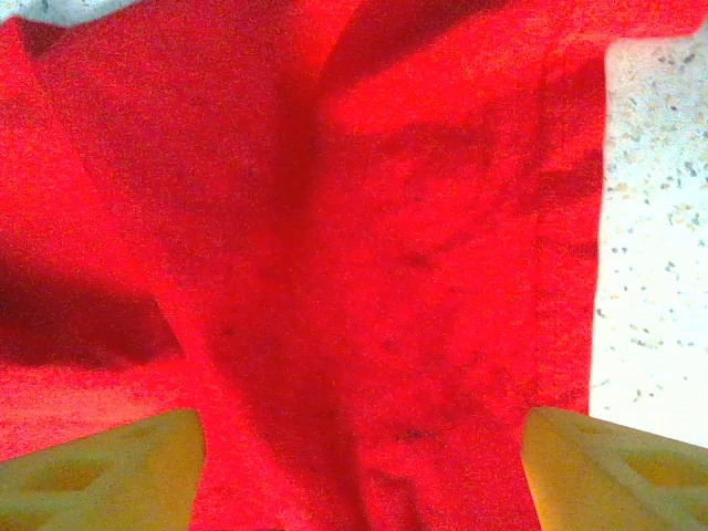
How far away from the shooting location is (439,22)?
0.483 feet

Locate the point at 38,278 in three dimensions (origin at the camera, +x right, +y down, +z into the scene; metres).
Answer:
(-0.143, 0.004, 0.192)

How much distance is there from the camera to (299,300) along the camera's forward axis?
0.176 m

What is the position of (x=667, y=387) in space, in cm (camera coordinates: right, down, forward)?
(11.6, 4.4, 15.9)

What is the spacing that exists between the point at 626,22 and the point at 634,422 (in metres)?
0.142

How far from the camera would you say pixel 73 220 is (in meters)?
0.186

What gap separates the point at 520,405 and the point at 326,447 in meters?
0.080

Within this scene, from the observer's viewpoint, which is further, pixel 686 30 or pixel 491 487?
pixel 491 487

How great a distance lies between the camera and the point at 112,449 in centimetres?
7.3

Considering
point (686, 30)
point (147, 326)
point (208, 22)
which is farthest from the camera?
point (147, 326)

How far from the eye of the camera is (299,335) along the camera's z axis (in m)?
0.177

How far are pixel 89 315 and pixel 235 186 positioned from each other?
0.304 feet

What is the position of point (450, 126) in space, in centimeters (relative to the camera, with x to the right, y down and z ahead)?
(3.5, -5.2, 15.7)

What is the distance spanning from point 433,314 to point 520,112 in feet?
0.264

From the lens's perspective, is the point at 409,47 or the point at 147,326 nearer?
the point at 409,47

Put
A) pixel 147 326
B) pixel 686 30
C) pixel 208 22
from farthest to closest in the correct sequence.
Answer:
pixel 147 326, pixel 208 22, pixel 686 30

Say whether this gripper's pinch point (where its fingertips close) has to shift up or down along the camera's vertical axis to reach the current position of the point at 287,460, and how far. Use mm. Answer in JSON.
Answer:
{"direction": "down", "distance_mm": 42}

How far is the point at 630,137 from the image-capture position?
0.487ft

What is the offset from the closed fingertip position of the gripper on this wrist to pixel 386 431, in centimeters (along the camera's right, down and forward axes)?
(1.2, 3.4, 8.9)

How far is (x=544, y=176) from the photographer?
15.5 cm

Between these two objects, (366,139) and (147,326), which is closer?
(366,139)

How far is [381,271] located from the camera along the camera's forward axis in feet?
0.563

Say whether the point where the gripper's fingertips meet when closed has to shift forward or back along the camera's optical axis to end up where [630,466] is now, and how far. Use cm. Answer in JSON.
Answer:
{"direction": "back", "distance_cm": 2.4}

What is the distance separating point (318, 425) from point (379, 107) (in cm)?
12.7

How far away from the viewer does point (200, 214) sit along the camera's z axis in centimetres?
16.9

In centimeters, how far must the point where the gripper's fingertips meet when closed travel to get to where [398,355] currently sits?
8.4
